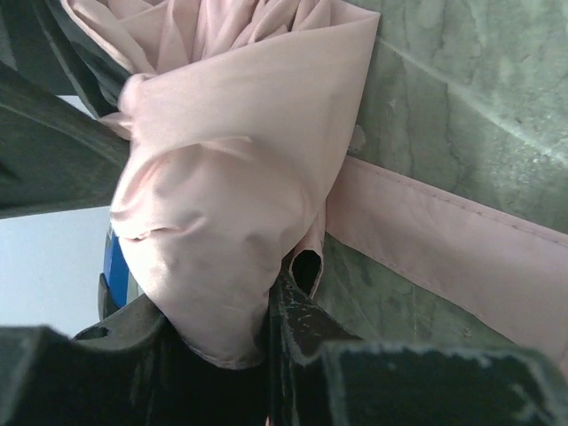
How far off is the flat pink strap seen at (482, 257) from whoever took this picture? (Unit: centimeters) Return JSON.
Answer: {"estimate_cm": 9.3}
delta depth the point at (379, 285) vs the point at (396, 104)? (Unit: centimeters) Return JSON.
Answer: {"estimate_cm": 2.1}
From the camera's viewpoint, is the point at (469, 238) closer in than the point at (338, 238)? Return JSON.
Answer: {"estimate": true}
Guess how far the point at (484, 27) is from the lens. (Unit: centimeters) Return JSON.
Answer: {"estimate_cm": 8.1}
Is the camera more than 7.4 cm away from the point at (93, 184)? Return JSON.
Answer: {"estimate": true}
Camera-to-point at (549, 226) range? (Unit: centimeters) Return JSON.
Answer: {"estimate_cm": 8.0}
